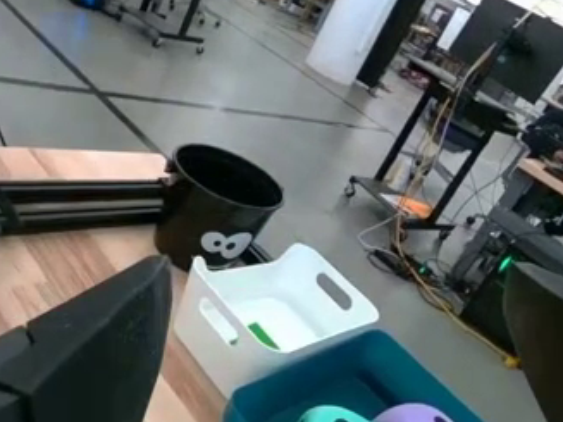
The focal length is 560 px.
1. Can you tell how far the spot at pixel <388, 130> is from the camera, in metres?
about 5.95 meters
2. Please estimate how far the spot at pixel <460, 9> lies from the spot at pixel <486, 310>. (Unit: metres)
about 3.88 meters
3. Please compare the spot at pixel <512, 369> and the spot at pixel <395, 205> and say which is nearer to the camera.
the spot at pixel <512, 369>
